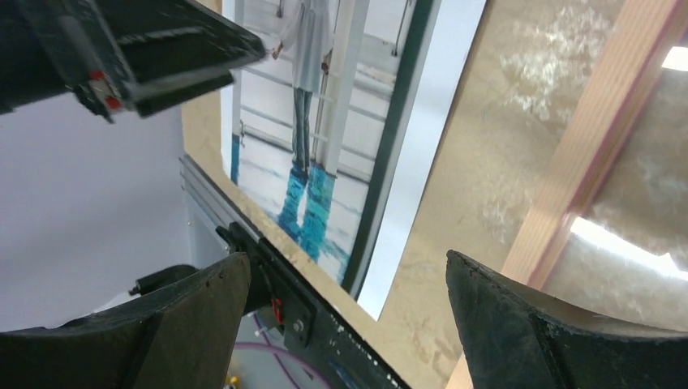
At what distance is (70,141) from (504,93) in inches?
22.71

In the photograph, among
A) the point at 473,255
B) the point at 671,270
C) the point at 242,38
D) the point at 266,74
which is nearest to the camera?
the point at 671,270

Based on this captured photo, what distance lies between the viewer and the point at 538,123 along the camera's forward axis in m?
0.180

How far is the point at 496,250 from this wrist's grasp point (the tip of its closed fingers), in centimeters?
11.3

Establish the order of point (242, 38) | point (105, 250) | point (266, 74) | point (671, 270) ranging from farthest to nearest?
point (105, 250)
point (266, 74)
point (242, 38)
point (671, 270)

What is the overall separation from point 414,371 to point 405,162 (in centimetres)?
17.9

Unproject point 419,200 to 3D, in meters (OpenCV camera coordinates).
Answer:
(0.048, 0.001, 0.250)

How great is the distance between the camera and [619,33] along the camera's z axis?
0.139 meters

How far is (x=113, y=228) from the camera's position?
0.608m

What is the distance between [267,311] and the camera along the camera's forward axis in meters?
0.489

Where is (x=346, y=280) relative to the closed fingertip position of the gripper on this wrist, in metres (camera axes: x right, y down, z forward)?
(-0.003, 0.052, 0.190)

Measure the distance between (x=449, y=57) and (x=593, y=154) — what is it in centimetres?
9.5

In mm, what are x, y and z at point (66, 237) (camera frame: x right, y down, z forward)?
(-458, 62, 562)

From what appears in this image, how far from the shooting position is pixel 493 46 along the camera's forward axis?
7.36 inches

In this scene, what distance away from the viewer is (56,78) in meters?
0.188

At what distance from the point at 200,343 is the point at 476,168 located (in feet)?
0.571

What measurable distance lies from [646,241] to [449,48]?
0.139 meters

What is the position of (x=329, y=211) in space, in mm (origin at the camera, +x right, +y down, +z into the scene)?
(-19, 11, 330)

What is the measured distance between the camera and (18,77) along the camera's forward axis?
178 mm

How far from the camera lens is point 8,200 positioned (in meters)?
0.487

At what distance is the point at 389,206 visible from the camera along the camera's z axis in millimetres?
272

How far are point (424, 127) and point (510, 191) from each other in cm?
6.7

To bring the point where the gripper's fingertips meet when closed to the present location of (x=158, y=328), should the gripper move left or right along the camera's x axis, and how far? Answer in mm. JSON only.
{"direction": "left", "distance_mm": 41}

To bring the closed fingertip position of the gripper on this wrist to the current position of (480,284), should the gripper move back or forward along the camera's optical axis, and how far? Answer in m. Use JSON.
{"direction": "back", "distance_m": 0.040}

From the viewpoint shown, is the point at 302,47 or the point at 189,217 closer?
the point at 302,47

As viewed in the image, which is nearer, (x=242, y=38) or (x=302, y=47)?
(x=242, y=38)

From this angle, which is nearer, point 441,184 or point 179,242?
point 441,184
